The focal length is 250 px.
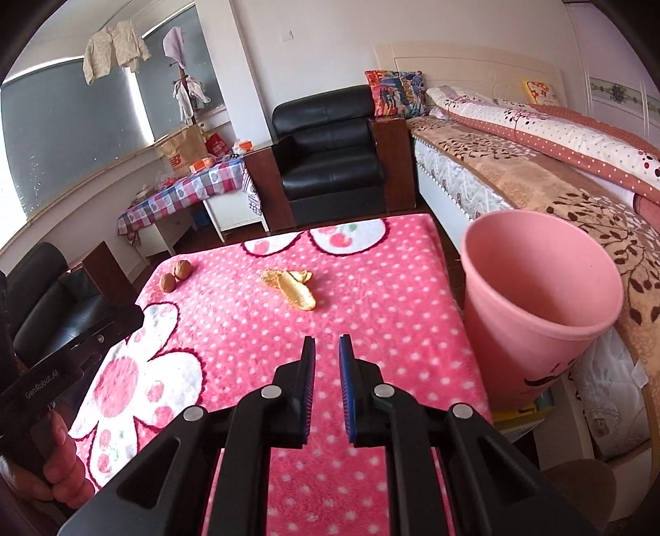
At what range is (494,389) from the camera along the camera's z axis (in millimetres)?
262

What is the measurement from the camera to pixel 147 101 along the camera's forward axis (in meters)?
1.539

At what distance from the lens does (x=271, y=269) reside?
343 millimetres

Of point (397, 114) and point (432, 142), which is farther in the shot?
point (397, 114)

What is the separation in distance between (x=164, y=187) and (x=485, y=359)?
6.929ft

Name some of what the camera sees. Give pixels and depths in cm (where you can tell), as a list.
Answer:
- yellow-orange fruit peel [293, 287]: 30.6 cm
- pink polka-dot blanket [371, 297]: 27.6 cm
- bed [536, 157]
- pink bin [536, 297]: 31.6 cm
- black armchair [330, 157]: 139.1 cm
- checked cloth [182, 194]: 141.8 cm

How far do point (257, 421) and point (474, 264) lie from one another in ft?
0.990

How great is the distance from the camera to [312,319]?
27.4 cm

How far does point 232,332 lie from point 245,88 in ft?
6.531

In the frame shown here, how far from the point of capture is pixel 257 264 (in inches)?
15.01

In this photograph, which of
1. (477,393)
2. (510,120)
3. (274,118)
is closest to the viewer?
(477,393)

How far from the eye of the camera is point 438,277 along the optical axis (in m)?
0.262

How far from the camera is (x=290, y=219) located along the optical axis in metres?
1.491

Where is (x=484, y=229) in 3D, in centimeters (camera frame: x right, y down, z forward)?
(20.6, -6.7, 28.4)

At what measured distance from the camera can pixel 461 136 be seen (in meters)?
0.773

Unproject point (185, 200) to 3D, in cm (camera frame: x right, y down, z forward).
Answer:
(-94.8, -53.0, 144.8)

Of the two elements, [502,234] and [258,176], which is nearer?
[502,234]

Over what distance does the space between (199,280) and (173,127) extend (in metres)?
2.324
